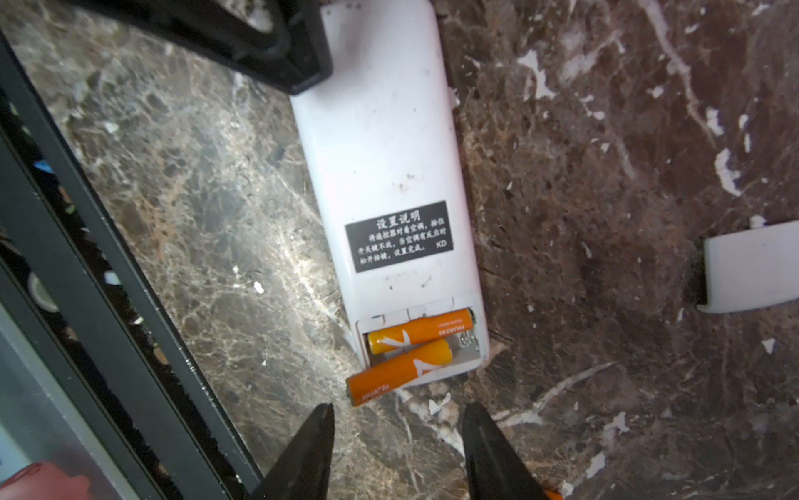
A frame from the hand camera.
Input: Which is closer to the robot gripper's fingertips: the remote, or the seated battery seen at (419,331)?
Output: The seated battery
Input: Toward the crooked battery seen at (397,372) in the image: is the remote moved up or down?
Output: Down
